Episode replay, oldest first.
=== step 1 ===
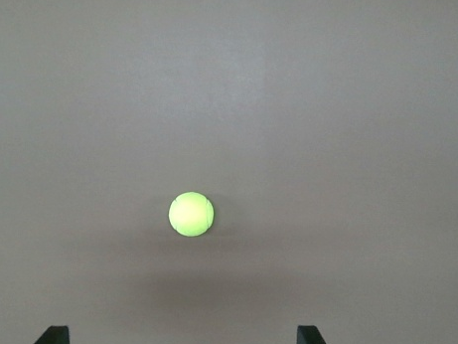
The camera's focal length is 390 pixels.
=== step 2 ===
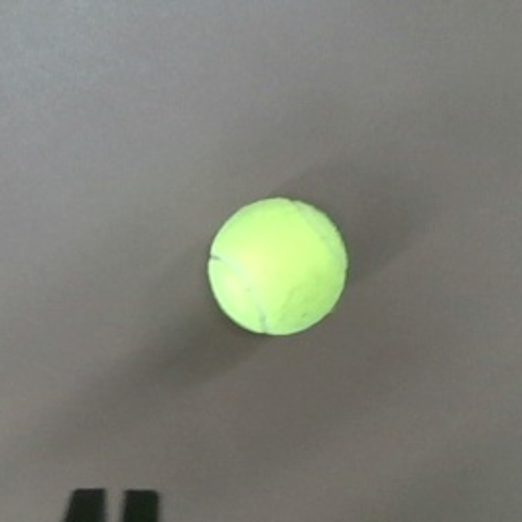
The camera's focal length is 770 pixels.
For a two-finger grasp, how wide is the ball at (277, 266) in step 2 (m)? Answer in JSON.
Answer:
{"value_m": 0.066}
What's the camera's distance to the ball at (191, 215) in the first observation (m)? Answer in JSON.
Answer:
{"value_m": 0.560}
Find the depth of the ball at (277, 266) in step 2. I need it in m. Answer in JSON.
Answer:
{"value_m": 0.350}
